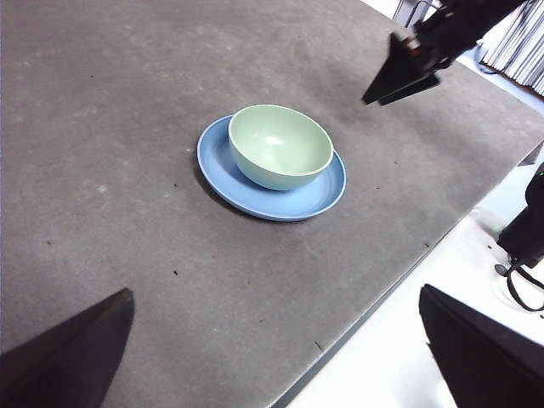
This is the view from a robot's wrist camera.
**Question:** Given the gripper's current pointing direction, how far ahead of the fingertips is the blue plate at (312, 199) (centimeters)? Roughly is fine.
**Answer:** about 37 centimeters

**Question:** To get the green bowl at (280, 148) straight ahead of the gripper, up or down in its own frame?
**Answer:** down

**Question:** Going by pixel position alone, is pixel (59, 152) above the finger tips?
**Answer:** yes

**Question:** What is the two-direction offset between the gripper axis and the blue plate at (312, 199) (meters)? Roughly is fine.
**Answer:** right by 0.04 meters; down by 0.10 meters

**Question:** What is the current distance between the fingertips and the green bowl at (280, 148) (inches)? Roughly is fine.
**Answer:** about 17 inches

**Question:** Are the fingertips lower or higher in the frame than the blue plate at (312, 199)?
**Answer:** lower

